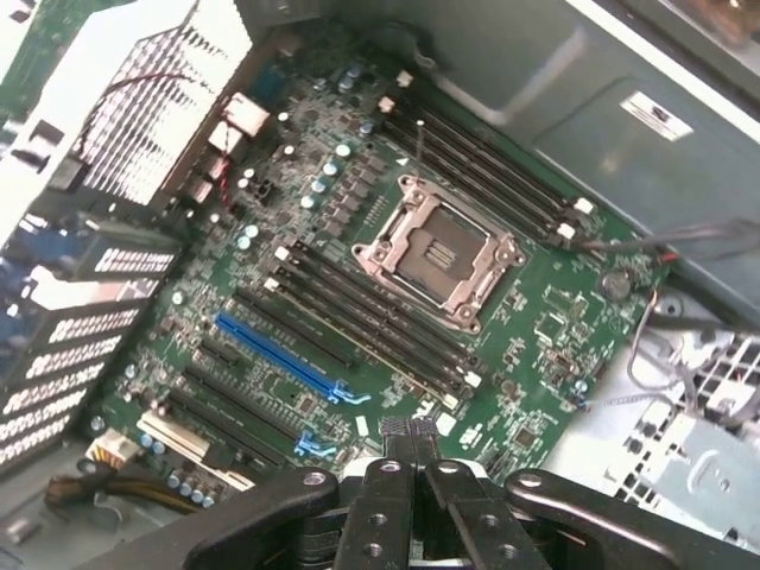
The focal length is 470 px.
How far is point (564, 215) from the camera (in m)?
0.306
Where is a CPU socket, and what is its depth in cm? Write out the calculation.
Pixel: (436, 252)
Opposite edges: (389, 221), (493, 288)
Apparent span = sqrt((493 - 389)^2 + (288 - 221)^2) = 124 px
Actual span: about 8.4 cm
Distance from the camera = focal length * actual span / apparent span = 470 * 8.4 / 124 = 31.8 cm
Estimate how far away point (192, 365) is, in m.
0.312
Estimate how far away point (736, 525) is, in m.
0.252
